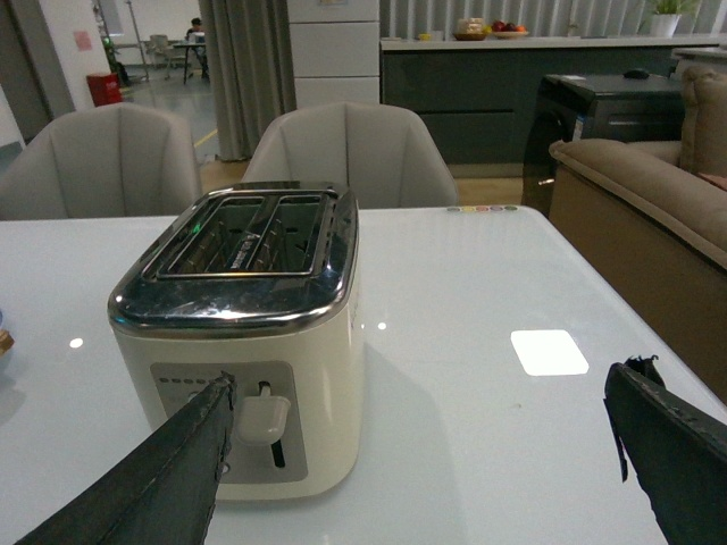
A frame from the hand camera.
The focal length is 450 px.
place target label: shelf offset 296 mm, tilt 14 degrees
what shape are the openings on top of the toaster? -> long, narrow rectangles
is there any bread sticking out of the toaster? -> no, its slots look empty.
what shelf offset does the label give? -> 296 mm
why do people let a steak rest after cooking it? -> resting helps the meat hold on to its juices when it's cut.
how much left or right till im lined up with the toaster @ (244, 342)
[inches] -> 3.0 in left
How far must you still advance to be level with the toaster @ (244, 342) in inches? -> 4.9 in
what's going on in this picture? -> a cream toaster with a shiny metal top sits on a white table between two dark gripper fingers, with chairs, a sofa and a kitchen-style counter behind it.
